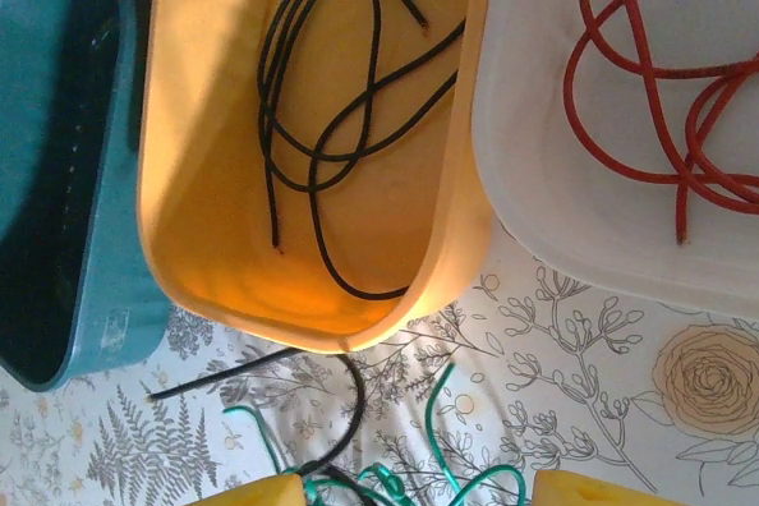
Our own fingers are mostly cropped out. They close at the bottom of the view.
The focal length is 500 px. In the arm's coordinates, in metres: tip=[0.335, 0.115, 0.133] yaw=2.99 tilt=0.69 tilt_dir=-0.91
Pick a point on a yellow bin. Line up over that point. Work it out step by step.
Yellow bin: pixel (406, 220)
Going straight down, the gripper lands at: (573, 398)
Gap right in the picture ~ -0.070 m
Gap up in the picture ~ 0.077 m
Picture right, in the arm's axes = (cos(yaw), sin(yaw)) = (cos(2.99), sin(2.99)) = (-0.989, 0.151)
Picture up, in the arm's axes = (-sin(yaw), cos(yaw)) = (-0.151, -0.989)
Move = gap right * picture right + gap up * picture up = -0.070 * (-0.989, 0.151) + 0.077 * (-0.151, -0.989) = (0.058, -0.087) m
New position = tip + move = (0.335, 0.115) + (0.058, -0.087) = (0.393, 0.028) m
Length of the move = sqrt(0.058**2 + (-0.087)**2) = 0.105 m
Lined up already (within 0.02 m)? 0.105 >= 0.02, so no
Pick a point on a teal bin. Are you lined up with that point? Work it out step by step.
Teal bin: pixel (83, 307)
Going straight down, the gripper lands at: (573, 398)
Gap right in the picture ~ -0.230 m
Gap up in the picture ~ 0.041 m
Picture right, in the arm's axes = (cos(yaw), sin(yaw)) = (cos(2.99), sin(2.99)) = (-0.989, 0.151)
Picture up, in the arm's axes = (-sin(yaw), cos(yaw)) = (-0.151, -0.989)
Move = gap right * picture right + gap up * picture up = -0.230 * (-0.989, 0.151) + 0.041 * (-0.151, -0.989) = (0.221, -0.075) m
New position = tip + move = (0.335, 0.115) + (0.221, -0.075) = (0.556, 0.040) m
Length of the move = sqrt(0.221**2 + (-0.075)**2) = 0.233 m
Lined up (within 0.02 m)? 0.233 >= 0.02, so no
